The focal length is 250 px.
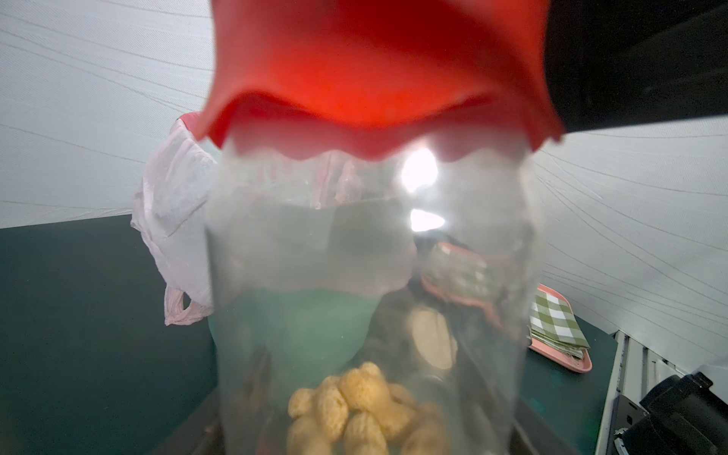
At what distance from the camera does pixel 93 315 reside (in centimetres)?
32.3

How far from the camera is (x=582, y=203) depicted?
1.836 feet

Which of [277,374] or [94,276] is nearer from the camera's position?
[277,374]

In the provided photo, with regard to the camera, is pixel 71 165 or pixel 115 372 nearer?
pixel 115 372

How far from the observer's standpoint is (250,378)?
0.254 feet

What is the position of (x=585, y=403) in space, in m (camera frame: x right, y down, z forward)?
(0.342, 0.261, 0.385)

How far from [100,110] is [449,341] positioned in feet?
2.069

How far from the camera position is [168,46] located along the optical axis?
420 millimetres

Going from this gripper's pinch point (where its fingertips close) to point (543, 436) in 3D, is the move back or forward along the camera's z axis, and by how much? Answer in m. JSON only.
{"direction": "back", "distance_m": 0.037}

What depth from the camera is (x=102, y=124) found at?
16.25 inches

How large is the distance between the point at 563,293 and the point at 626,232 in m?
0.179

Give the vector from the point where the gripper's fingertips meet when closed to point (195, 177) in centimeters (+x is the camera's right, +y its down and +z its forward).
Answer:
(-10.7, -7.6, 7.2)

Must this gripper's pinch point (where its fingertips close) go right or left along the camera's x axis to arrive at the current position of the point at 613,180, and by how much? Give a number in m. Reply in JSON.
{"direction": "right", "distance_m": 0.515}

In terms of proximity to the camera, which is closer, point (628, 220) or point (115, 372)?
point (115, 372)

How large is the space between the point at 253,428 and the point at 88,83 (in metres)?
0.541

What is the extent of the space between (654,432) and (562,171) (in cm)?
44.7

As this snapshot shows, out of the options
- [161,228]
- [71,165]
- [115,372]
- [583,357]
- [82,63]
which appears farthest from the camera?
[583,357]

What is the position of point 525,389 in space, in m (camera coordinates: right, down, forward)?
(0.247, 0.237, 0.380)

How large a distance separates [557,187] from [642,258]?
19.5 centimetres

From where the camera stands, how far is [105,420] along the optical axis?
0.805ft

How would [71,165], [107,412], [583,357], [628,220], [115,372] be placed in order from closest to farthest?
[107,412]
[115,372]
[71,165]
[583,357]
[628,220]

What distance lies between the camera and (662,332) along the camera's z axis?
50.7cm

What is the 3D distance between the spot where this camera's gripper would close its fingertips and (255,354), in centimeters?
24.1

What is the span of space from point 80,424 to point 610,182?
2.830 feet

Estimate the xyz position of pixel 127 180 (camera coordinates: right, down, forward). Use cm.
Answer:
(-43.0, -6.7, 47.2)

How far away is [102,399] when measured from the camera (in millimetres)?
258

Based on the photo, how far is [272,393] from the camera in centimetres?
22.8
